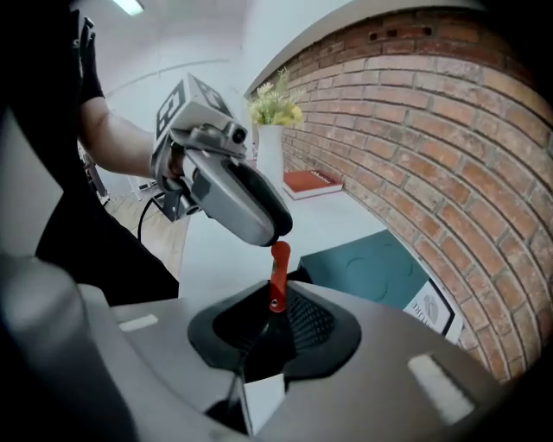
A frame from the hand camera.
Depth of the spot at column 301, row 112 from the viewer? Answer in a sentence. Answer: It's roughly 0.310 m from the lens.
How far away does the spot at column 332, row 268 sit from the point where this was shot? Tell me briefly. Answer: 0.196 m from the camera.
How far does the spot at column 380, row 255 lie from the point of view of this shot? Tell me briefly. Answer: Approximately 0.215 m.
